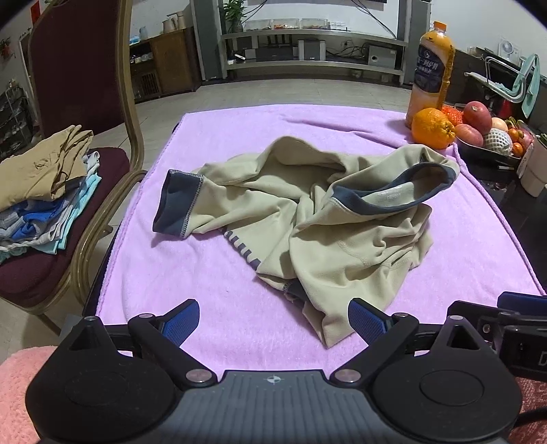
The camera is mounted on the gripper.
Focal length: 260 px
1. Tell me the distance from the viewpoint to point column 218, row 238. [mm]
323 millimetres.
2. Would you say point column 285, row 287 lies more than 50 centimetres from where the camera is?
No
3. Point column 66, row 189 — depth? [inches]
About 11.0 inches from the camera.
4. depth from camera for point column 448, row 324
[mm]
It's roughly 78 millimetres from the lens.
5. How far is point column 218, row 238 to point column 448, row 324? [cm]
Approximately 28.5 centimetres.
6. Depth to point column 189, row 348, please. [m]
Estimated at 0.232 metres.
